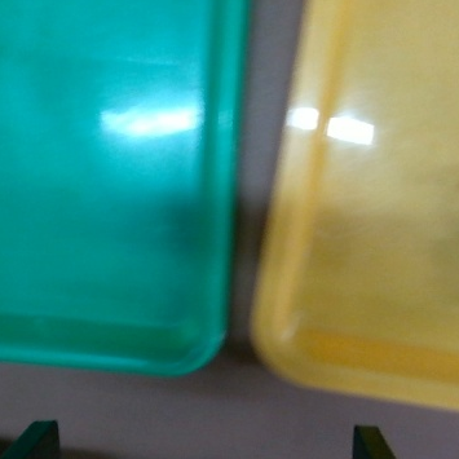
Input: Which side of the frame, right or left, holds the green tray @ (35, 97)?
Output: left
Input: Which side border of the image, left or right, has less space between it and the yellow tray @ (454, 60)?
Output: right
